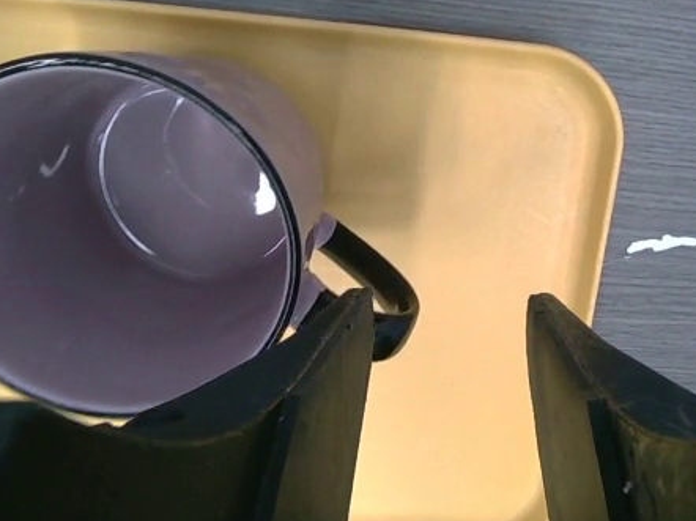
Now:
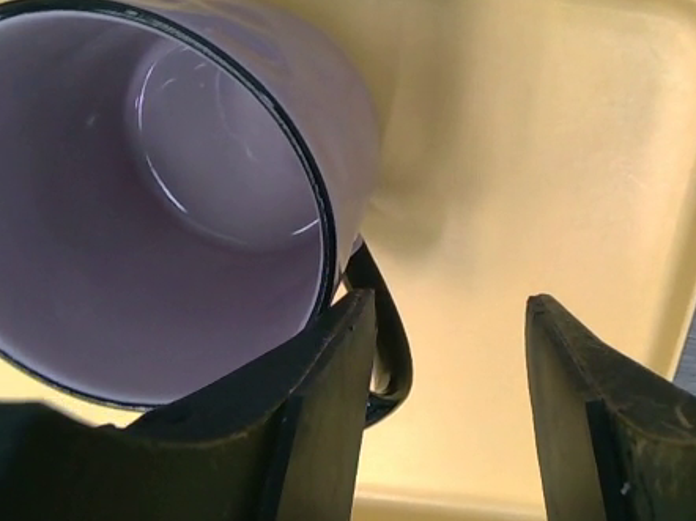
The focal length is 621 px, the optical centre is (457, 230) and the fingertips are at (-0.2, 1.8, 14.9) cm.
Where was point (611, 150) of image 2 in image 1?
[511, 186]
